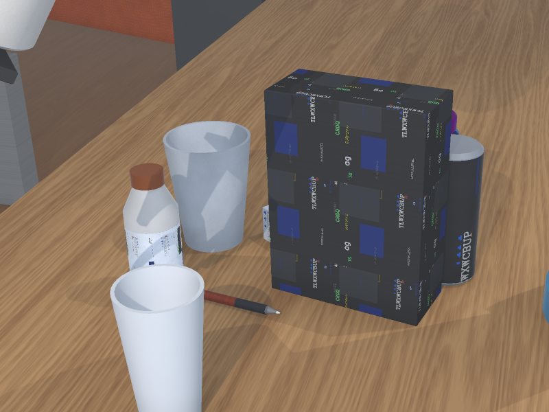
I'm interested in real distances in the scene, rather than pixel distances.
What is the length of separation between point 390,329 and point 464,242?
4.33 inches

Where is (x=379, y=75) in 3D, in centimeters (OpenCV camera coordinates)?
(16.5, -20.4, 138.4)

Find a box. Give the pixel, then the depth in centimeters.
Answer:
(358, 191), 74.1 centimeters

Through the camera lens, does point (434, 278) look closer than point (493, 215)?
Yes

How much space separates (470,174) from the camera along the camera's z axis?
2.540 feet

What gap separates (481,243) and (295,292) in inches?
8.24

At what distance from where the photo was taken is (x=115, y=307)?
0.612 m

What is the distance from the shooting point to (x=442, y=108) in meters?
0.715

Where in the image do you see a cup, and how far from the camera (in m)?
[162,335], 0.606 m

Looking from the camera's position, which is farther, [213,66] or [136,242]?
[213,66]

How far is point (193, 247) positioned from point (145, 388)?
283 mm

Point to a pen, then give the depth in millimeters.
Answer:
(239, 303), 800 millimeters

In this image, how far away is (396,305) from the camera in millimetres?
770

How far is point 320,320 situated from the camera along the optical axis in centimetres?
78.3

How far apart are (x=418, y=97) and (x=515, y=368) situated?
0.231m

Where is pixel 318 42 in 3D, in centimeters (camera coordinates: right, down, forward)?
(7.6, -28.6, 155.3)

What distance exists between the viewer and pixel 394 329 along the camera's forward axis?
76.7 centimetres

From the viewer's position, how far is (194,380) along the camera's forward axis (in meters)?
0.643

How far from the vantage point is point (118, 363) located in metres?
0.736

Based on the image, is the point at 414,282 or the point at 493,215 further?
the point at 493,215
